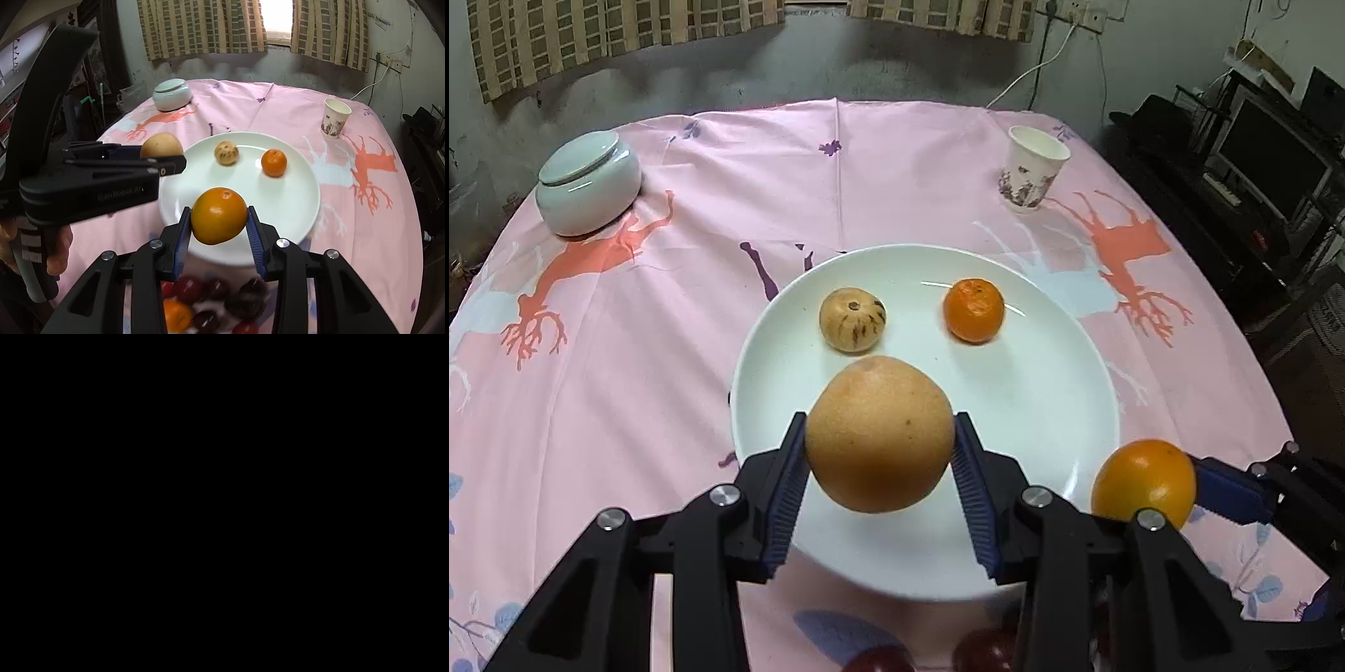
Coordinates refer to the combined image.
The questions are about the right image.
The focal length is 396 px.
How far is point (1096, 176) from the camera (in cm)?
47.9
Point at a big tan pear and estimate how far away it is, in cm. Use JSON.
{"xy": [880, 434], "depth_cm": 9.4}
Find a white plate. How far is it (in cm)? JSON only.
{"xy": [1060, 408], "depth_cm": 26.1}
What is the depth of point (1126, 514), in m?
0.092
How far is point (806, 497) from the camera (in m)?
0.210
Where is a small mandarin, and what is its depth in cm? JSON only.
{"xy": [975, 310], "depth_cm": 27.1}
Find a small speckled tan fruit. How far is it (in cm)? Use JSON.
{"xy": [852, 319], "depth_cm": 25.9}
